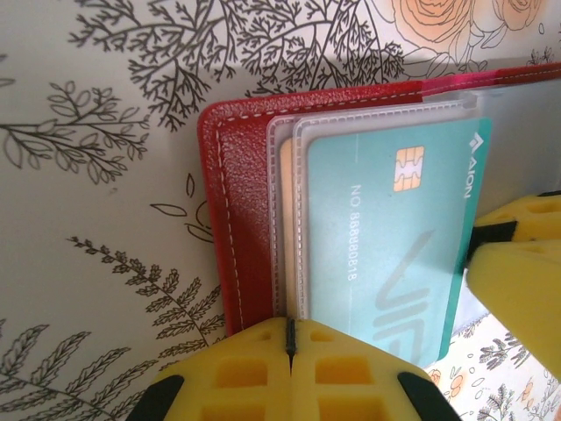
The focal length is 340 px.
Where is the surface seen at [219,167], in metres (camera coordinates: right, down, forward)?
(-0.013, -0.009, 0.071)

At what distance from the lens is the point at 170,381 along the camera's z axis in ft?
0.203

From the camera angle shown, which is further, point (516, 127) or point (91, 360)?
point (516, 127)

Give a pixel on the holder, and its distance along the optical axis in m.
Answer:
(238, 228), 0.077 m

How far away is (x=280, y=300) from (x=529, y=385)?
0.233m

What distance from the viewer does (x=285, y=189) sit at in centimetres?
7.7

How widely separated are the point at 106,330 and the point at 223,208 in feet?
0.122

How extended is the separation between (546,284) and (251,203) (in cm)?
7.7

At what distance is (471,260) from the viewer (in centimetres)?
11.1

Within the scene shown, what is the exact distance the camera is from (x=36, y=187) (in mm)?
61

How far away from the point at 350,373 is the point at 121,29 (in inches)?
3.14

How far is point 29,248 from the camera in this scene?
63 millimetres

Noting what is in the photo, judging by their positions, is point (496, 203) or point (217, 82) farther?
point (496, 203)

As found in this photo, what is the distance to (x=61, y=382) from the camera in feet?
0.238

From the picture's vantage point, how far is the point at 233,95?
0.242 feet

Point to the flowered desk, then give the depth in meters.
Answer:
(96, 114), 0.062 meters

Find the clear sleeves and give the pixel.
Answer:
(282, 202)

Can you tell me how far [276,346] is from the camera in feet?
0.243

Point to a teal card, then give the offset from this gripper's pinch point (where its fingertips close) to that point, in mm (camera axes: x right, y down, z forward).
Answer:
[386, 254], offset (26, -22, -1)

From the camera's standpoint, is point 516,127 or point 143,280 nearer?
point 143,280

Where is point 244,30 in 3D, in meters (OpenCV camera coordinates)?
(-0.008, -0.038, 0.071)
